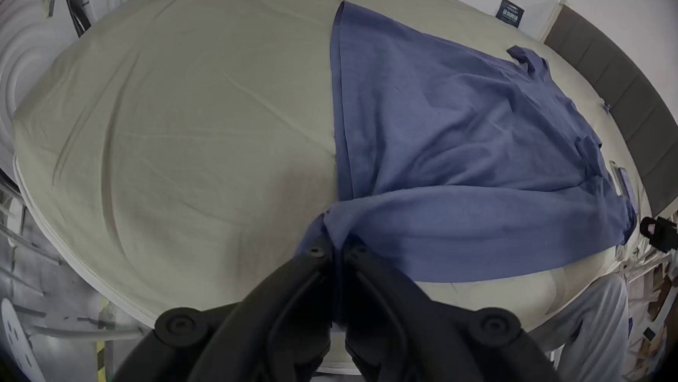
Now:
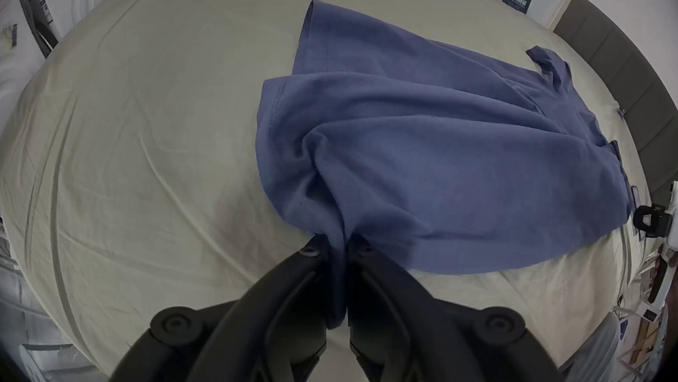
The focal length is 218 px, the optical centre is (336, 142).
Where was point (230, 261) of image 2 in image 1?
[297, 126]
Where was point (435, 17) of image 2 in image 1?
[429, 22]
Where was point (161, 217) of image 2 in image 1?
[243, 106]
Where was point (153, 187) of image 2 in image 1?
[235, 91]
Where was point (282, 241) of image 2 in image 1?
[333, 117]
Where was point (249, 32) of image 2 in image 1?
[296, 19]
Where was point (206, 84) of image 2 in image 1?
[271, 43]
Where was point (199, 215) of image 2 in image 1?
[274, 103]
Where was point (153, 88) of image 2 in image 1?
[225, 43]
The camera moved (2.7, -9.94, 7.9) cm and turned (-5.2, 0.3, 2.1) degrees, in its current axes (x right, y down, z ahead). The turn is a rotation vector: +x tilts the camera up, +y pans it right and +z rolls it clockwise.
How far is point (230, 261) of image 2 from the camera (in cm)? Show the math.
In image 1: (297, 126)
Lens distortion: too large to triangulate
Estimated depth ≈ 10.7 cm
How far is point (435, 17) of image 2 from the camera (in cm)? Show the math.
In image 1: (429, 22)
Lens distortion: too large to triangulate
Estimated depth ≈ 31.1 cm
